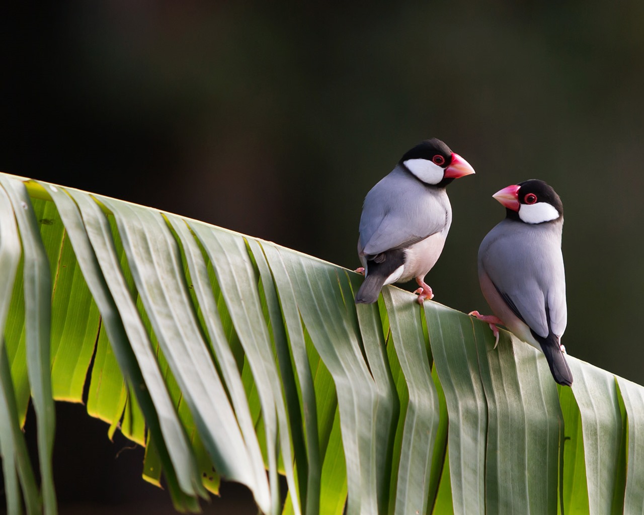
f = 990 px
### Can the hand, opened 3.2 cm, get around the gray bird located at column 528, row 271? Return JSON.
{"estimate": false}

